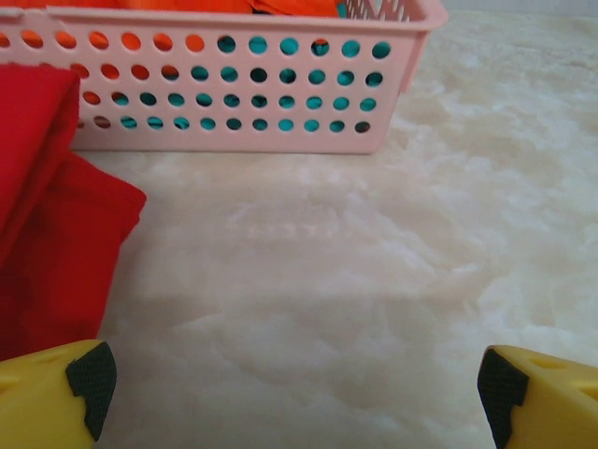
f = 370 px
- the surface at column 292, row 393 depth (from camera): 14 cm
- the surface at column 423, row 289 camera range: 17 cm
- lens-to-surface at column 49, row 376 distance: 7 cm
